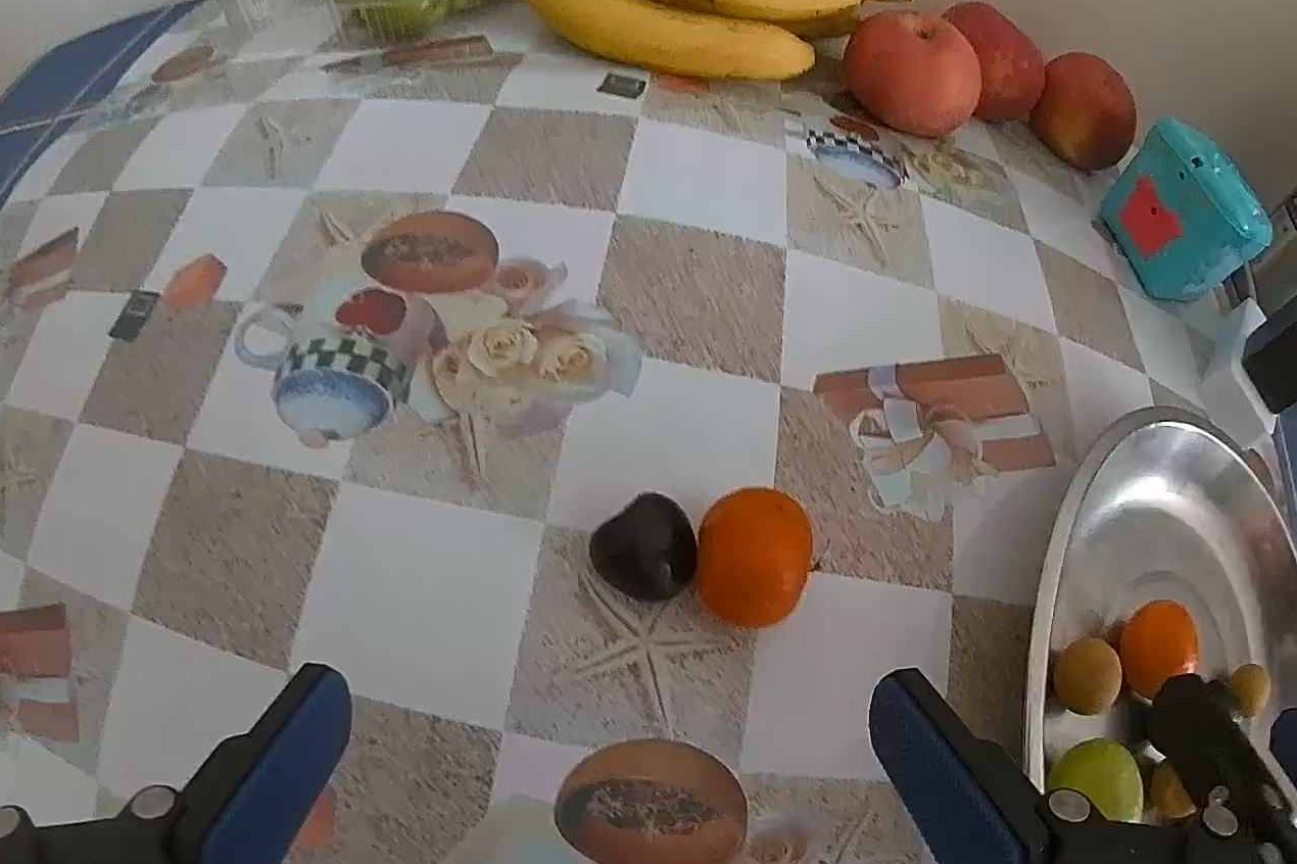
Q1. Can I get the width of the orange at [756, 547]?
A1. Looks like 1.1 in.

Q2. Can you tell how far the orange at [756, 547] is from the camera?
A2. The orange at [756, 547] sits about 5.9 in away.

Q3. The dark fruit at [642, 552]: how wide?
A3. Maybe 1.0 in.

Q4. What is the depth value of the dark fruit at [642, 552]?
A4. Close to 6.3 in.

